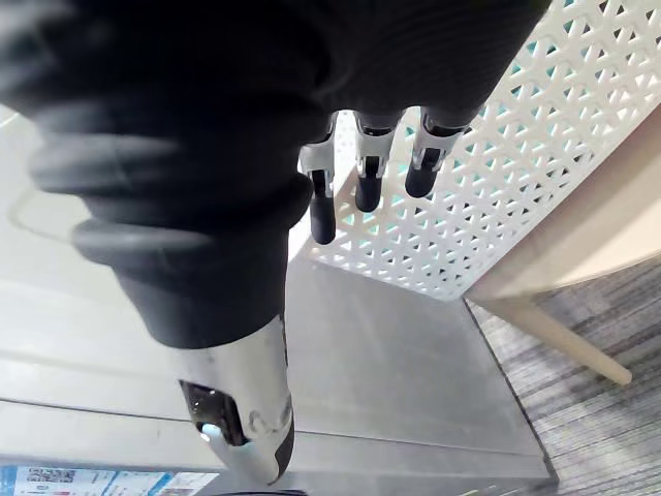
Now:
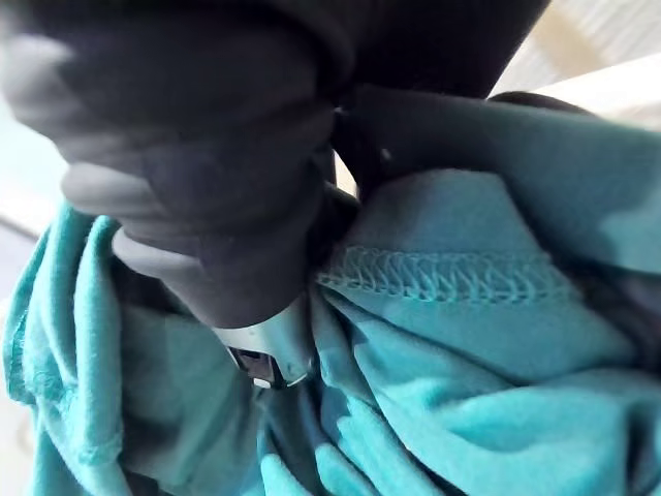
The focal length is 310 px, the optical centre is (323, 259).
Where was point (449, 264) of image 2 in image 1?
out of view
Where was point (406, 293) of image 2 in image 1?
out of view
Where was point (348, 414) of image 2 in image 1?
out of view
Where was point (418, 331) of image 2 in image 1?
out of view
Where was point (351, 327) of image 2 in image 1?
out of view
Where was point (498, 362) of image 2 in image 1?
out of view
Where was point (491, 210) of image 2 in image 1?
out of view
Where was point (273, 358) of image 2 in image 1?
on the gripper
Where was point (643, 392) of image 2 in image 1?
out of view
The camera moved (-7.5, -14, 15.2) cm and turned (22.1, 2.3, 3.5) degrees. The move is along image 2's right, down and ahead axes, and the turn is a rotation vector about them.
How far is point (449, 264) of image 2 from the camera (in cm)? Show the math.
Same point in image 1: out of view, so can't triangulate
Depth ≈ 6.2 cm
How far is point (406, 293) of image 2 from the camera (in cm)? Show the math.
Same point in image 1: out of view, so can't triangulate
Depth ≈ 6.4 cm
